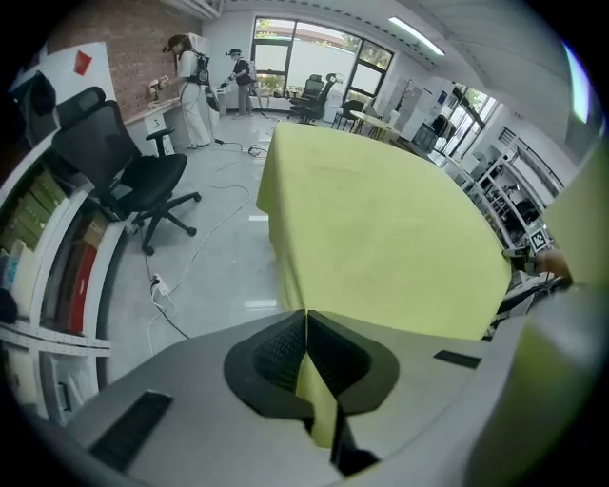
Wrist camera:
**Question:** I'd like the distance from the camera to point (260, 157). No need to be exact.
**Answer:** About 158cm

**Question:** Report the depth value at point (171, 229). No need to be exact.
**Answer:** About 91cm

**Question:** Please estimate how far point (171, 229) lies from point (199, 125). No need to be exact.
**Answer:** About 153cm

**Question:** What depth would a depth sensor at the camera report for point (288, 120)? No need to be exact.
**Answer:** About 257cm

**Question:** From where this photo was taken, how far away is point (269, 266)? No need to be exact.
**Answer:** About 92cm

